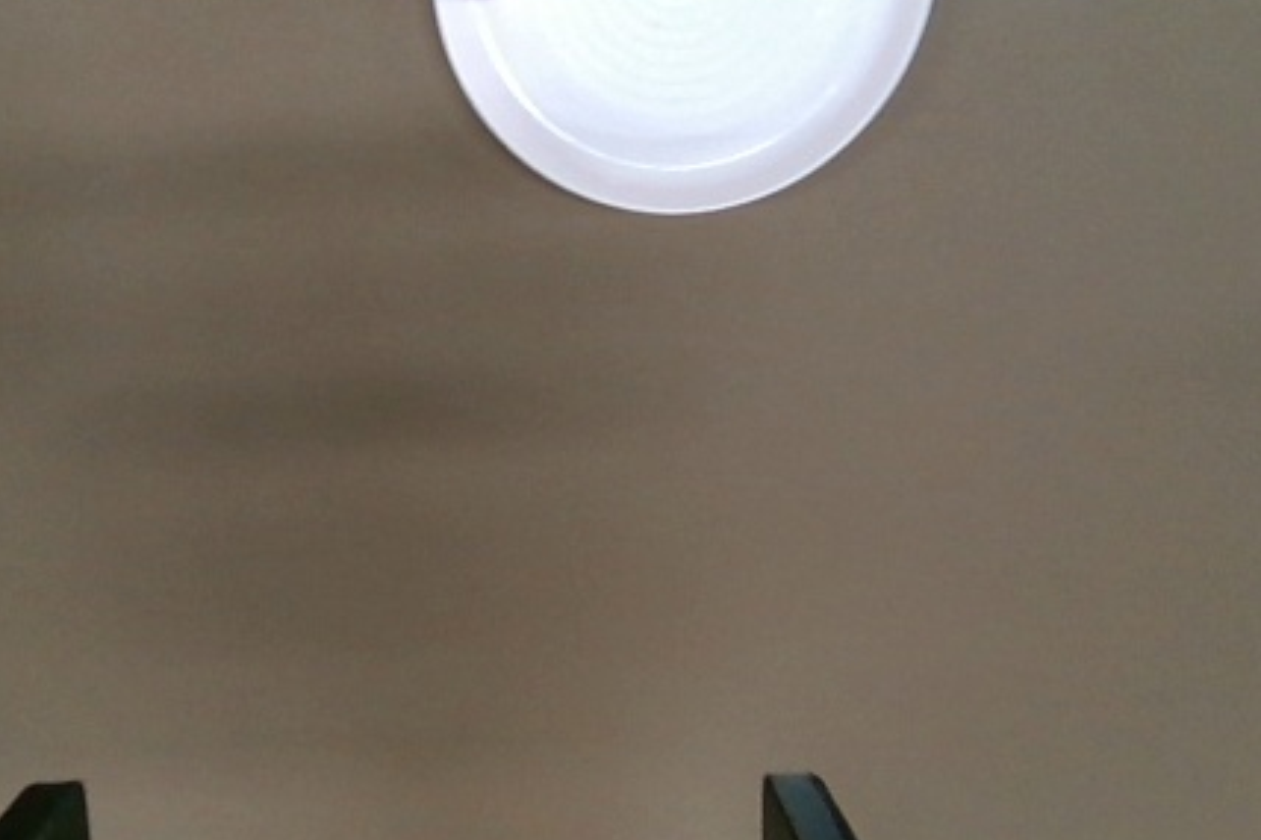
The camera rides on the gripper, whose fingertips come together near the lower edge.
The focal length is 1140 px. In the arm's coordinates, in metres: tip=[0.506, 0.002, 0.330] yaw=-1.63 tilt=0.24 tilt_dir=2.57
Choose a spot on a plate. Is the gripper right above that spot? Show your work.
Plate: pixel (714, 25)
Where the gripper would land: (559, 275)
Error right in the image ≈ 0.059 m
Error up in the image ≈ 0.101 m
Image right, in the arm's axes = (cos(yaw), sin(yaw)) = (cos(-1.63), sin(-1.63)) = (-0.059, -0.998)
Image up, in the arm's axes = (-sin(yaw), cos(yaw)) = (0.998, -0.059)
Move = error right × image right + error up × image up = 0.059 × (-0.059, -0.998) + 0.101 × (0.998, -0.059) = (0.097, -0.065) m
Goal = tip + move = (0.506, 0.002) + (0.097, -0.065) = (0.603, -0.063) m
Length of the move = √(0.097² + (-0.065)²) = 0.117 m
Lined up (within 0.02 m)? 0.117 ≥ 0.02, so no
